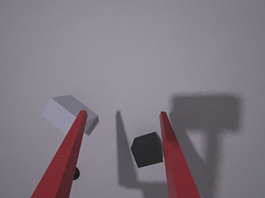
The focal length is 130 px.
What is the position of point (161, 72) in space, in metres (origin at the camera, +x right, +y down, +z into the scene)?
(0.044, -0.040, 0.198)

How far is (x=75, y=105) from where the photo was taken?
0.21 metres

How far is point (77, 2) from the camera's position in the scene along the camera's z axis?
8.21 inches

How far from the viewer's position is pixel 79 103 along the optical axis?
222mm

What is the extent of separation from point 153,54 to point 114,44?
63 millimetres

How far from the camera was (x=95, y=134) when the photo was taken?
0.756ft

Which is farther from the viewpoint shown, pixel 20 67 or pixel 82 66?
pixel 20 67

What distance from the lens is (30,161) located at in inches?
10.37

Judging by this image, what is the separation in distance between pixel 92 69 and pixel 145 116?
0.12 meters

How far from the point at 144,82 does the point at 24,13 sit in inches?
9.47

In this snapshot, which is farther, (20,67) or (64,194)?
(20,67)

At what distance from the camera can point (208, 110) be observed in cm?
19.3

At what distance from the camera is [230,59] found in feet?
0.59

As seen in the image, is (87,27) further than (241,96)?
Yes

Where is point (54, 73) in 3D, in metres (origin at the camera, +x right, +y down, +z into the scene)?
(-0.137, -0.046, 0.230)

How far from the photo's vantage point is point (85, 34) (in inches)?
8.35

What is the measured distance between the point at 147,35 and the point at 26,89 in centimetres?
24.1
